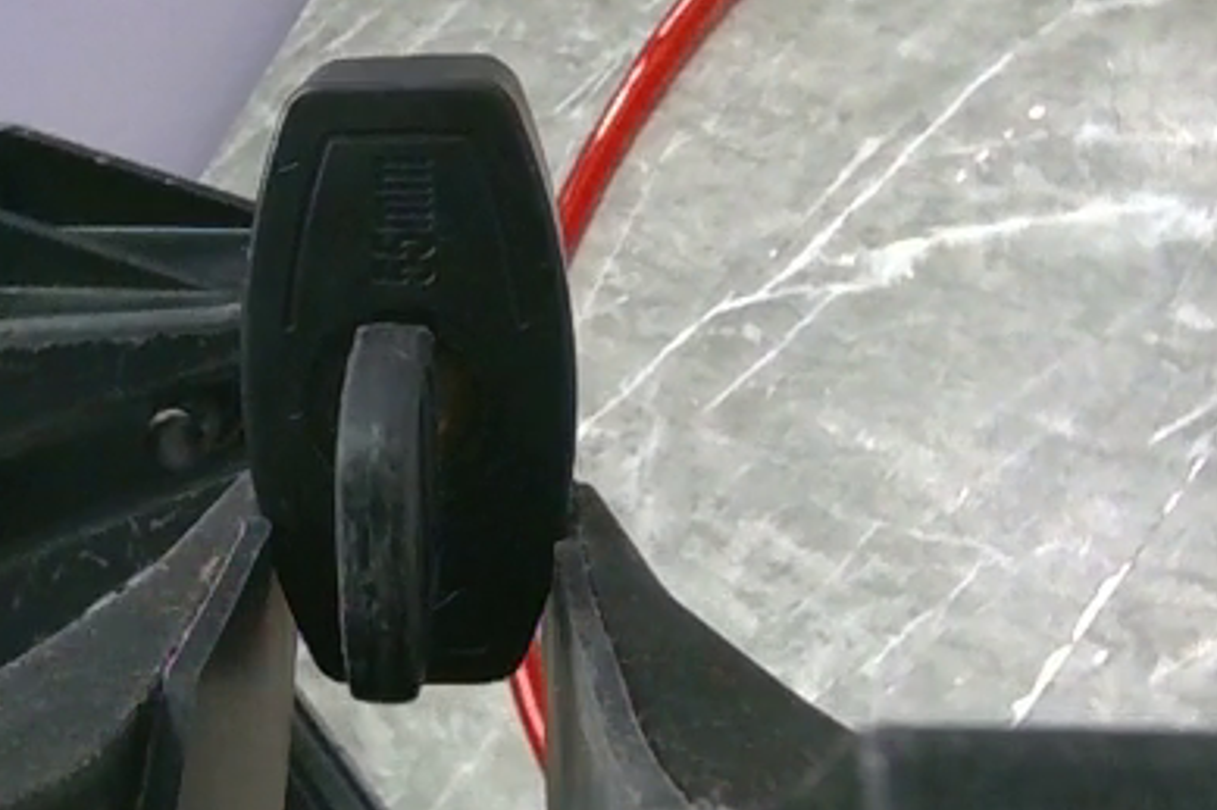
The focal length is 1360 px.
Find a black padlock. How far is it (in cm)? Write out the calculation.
Location: (402, 308)
Opposite edges: (409, 57), (409, 695)
Span in pixels = 695 − 57 = 638 px
True span ≈ 5.6 cm
Distance from the camera = focal length × true span ÷ span in pixels = 1360 × 5.6 ÷ 638 = 11.9 cm
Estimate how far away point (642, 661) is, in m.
0.091
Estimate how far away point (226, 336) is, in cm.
17.8
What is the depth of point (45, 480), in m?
0.173
